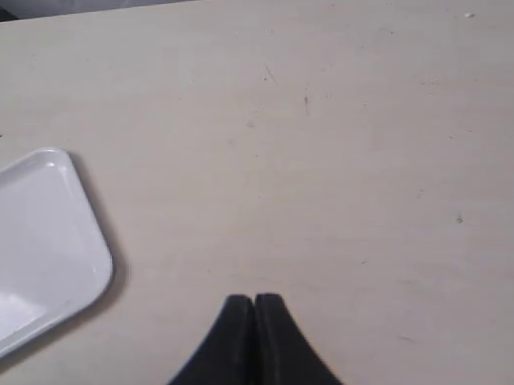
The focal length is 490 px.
What lateral offset do the fingertips have to make up to be aligned with the tray located at [11, 260]?
left: 8.6 in

What forward distance along the gripper's pointing direction separates the fingertips from the tray located at [11, 260]?
11.9 in

